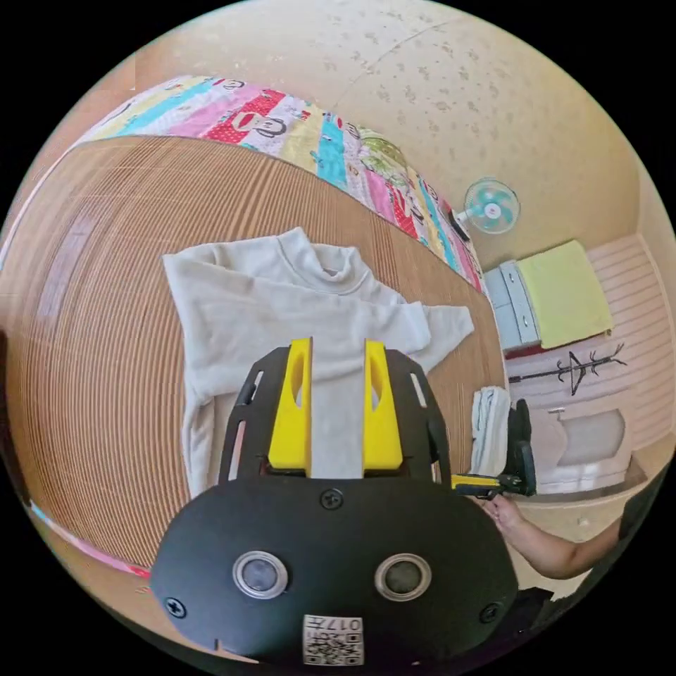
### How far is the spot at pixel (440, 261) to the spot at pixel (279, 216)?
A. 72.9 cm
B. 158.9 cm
A

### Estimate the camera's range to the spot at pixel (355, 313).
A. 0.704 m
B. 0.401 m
B

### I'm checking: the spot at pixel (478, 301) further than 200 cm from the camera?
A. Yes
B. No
B

